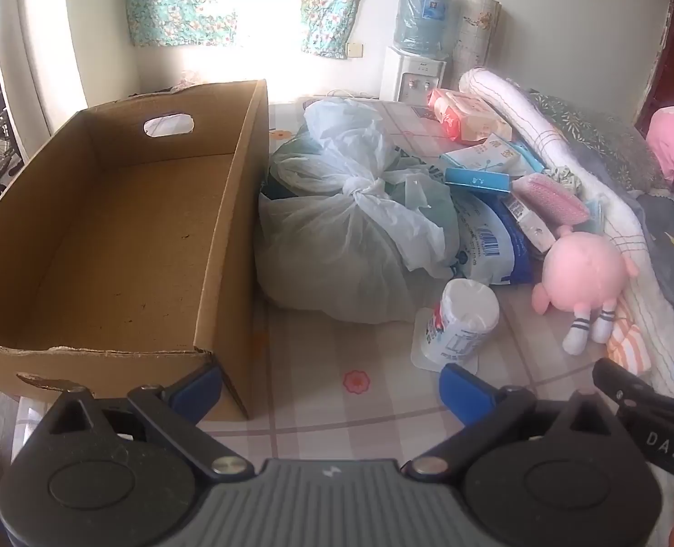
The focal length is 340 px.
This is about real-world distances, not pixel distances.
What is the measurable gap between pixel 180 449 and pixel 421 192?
0.878 ft

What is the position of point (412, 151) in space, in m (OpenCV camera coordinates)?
(0.118, -0.191, 0.502)

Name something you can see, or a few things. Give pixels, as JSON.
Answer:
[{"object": "water dispenser", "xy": [413, 77]}]

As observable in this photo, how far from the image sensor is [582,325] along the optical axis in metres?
0.272

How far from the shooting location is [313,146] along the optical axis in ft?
0.996

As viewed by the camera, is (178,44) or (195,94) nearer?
(195,94)

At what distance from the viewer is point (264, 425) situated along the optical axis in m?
0.232

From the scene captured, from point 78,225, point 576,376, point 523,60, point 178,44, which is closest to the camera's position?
point 576,376

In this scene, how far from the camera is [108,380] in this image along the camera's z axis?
0.159 metres

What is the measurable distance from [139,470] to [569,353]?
0.355 meters

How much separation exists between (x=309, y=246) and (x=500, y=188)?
21.2 cm

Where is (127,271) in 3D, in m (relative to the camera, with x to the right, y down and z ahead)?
(-0.219, -0.004, 0.310)

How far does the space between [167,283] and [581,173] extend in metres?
0.561

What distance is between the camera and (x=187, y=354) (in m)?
0.142

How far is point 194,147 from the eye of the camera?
43.3cm

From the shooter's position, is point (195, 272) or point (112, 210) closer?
point (195, 272)

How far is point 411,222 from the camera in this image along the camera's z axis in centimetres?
26.6

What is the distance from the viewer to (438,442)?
231 mm
